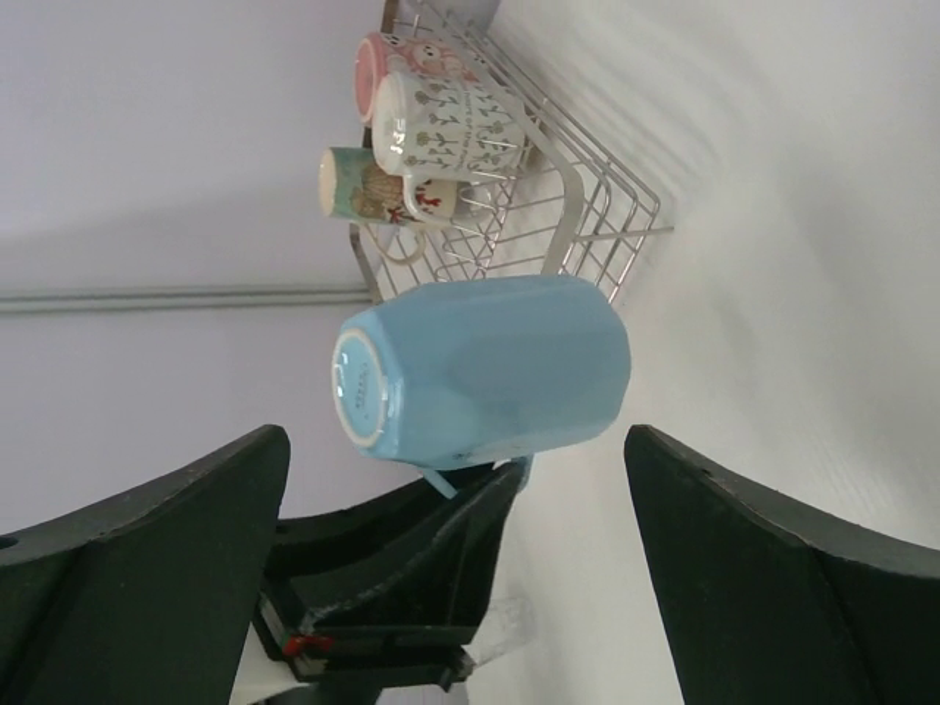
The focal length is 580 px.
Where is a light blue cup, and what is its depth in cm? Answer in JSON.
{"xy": [488, 370], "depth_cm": 21.7}
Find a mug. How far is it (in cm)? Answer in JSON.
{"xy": [384, 52], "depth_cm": 52.1}
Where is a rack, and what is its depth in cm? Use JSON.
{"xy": [576, 213], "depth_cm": 34.0}
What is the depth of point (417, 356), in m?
0.21
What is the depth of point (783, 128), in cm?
32.6
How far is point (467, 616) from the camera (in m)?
0.27
